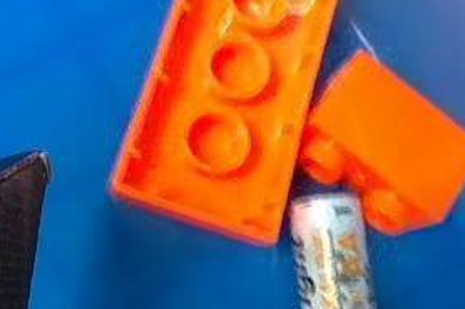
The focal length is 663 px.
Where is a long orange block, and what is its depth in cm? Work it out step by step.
Pixel: (226, 76)
Endpoints: (159, 50), (310, 100)
Span in the image = √((310 - 159)² + (100 - 50)²) = 159 px
Real span ≈ 3.0 cm
Depth = focal length × real span / span in the image = 663 × 3.0 / 159 = 12.5 cm
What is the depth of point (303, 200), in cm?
12.2
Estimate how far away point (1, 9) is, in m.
0.132
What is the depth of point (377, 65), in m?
0.124
